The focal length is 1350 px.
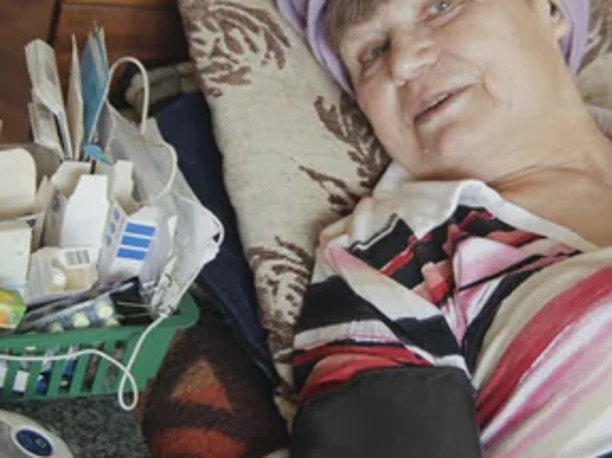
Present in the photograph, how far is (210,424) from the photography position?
128 centimetres

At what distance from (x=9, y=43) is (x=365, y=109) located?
135 cm

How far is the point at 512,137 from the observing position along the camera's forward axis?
4.58 ft

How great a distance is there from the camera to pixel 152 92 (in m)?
1.59

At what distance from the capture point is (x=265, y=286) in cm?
136

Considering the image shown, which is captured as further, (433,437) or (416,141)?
(416,141)

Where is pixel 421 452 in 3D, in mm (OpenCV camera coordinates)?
(96, 187, 1126)

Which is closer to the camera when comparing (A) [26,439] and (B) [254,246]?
(A) [26,439]

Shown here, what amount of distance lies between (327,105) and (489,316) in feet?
1.22

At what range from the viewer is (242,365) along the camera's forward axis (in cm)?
137

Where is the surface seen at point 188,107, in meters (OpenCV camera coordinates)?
(-0.13, -0.14, 1.54)

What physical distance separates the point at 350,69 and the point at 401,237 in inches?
9.5

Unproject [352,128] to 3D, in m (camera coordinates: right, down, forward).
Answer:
(0.05, -0.11, 1.53)

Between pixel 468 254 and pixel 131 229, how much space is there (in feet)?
1.09

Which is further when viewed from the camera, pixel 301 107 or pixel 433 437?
pixel 301 107

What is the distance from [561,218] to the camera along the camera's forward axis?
1.37 m

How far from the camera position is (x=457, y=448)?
114 cm

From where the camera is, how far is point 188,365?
52.7 inches

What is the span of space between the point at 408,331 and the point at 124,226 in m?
0.27

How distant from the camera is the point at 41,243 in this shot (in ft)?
3.89

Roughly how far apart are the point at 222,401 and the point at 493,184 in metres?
0.37
